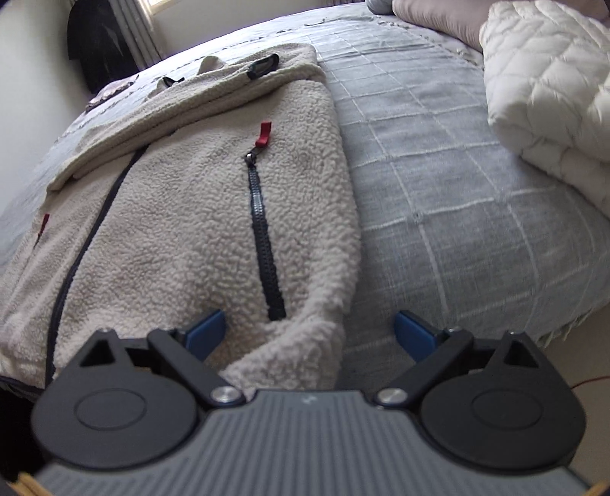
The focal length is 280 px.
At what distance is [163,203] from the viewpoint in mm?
231

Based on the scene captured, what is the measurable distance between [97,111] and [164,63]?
18.53 inches

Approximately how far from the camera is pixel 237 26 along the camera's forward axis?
1.87 m

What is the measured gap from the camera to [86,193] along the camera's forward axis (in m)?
0.30

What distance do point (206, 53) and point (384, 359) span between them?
1.17 metres

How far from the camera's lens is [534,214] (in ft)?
0.50

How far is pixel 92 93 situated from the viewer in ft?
5.47

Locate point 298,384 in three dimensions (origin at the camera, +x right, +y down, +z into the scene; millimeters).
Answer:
(-4, 55, 104)

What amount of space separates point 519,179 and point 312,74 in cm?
26.0

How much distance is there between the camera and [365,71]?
363mm

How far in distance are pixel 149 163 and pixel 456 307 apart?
1.096ft

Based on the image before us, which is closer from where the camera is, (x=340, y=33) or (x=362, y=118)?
(x=362, y=118)

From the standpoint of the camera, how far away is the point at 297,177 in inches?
7.96

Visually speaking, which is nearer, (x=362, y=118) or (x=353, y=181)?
(x=353, y=181)

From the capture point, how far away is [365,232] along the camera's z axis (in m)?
0.18

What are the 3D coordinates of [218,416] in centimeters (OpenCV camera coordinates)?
(-1.9, 3.5, 4.9)

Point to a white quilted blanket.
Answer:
(548, 77)

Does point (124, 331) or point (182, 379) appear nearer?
point (182, 379)
